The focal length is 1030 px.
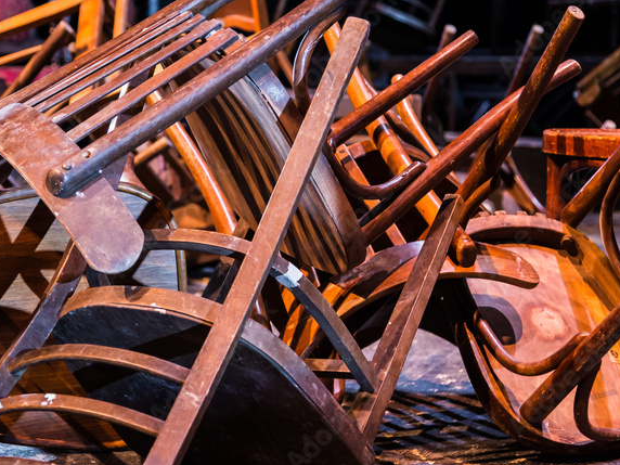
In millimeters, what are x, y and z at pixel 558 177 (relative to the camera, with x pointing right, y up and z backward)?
(522, 116, -2191)

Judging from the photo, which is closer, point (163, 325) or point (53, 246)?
point (163, 325)

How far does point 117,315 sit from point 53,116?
32 cm

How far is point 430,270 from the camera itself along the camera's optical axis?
1.82 meters

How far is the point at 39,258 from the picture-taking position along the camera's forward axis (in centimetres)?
189

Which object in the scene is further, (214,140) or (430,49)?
(430,49)

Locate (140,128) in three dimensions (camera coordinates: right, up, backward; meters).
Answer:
(-0.23, 0.14, -1.39)

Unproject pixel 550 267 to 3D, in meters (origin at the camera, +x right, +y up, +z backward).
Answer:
(0.48, -0.07, -2.10)

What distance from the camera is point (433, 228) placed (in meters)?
1.87

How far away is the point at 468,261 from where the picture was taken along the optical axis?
1841 mm

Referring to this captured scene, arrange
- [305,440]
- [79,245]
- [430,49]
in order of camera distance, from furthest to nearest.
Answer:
[430,49] → [305,440] → [79,245]

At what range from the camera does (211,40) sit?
63.6 inches

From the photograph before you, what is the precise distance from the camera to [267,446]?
1688mm

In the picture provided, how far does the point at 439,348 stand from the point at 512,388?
2.76 ft

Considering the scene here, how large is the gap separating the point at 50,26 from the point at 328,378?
6.17 meters

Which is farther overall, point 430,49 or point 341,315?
point 430,49

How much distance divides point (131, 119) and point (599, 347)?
86cm

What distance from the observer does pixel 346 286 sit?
1912mm

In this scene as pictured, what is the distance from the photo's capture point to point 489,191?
1.98m

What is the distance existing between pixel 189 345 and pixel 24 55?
6.92ft

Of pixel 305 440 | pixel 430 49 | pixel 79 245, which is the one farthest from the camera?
pixel 430 49

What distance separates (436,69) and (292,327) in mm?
561

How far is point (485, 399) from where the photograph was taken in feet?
6.29
